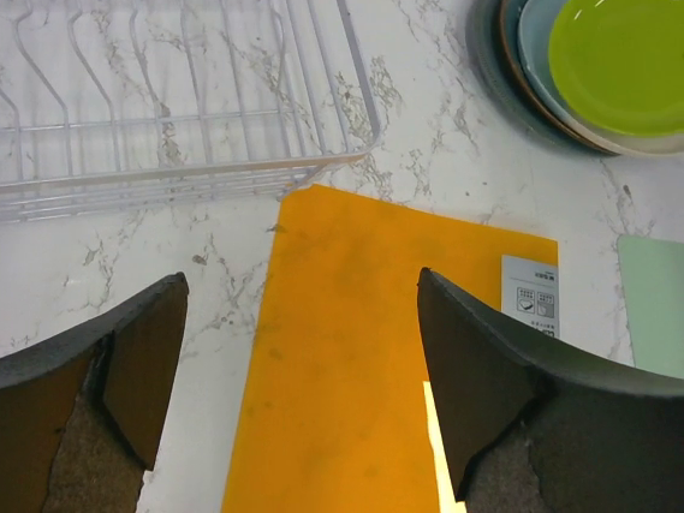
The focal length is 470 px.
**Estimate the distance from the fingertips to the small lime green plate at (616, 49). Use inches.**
17.0

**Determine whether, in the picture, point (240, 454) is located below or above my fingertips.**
below

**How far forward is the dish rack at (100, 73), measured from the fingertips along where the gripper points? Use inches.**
9.3

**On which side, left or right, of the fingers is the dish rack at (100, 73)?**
left

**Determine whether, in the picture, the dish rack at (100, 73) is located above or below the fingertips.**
above

